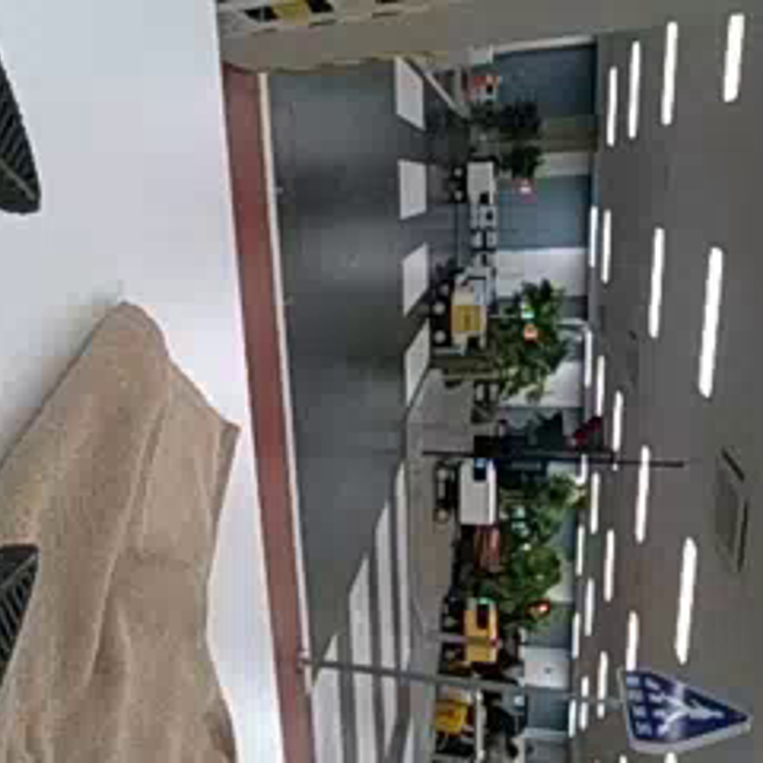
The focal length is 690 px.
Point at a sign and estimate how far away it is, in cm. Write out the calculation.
Location: (681, 720)
Endpoints: (624, 713), (745, 713)
Span in the image = 745 − 624 = 121 px
True span ≈ 49.1 cm
Depth = focal length × true span / span in the image = 690 × 49.1 / 121 = 280.0 cm
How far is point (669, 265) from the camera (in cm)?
751.5
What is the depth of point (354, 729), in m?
4.821
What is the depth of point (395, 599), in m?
6.183
